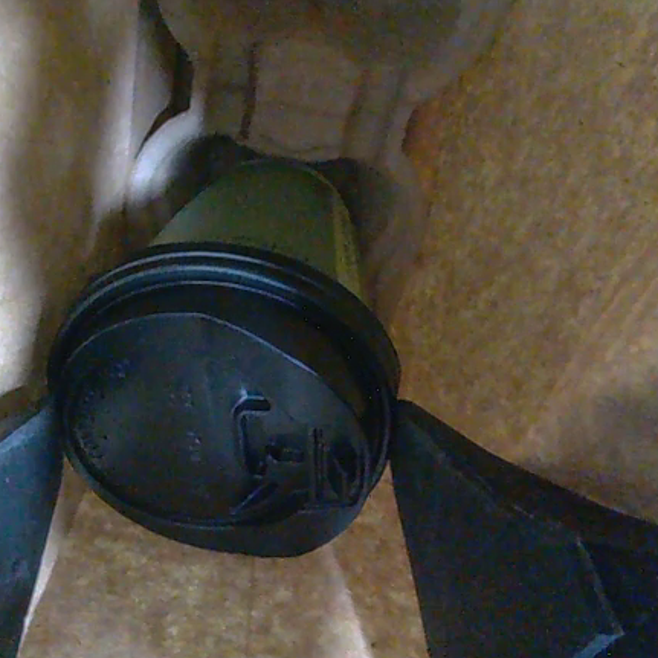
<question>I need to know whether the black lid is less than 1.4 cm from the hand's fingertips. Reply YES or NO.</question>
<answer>NO.</answer>
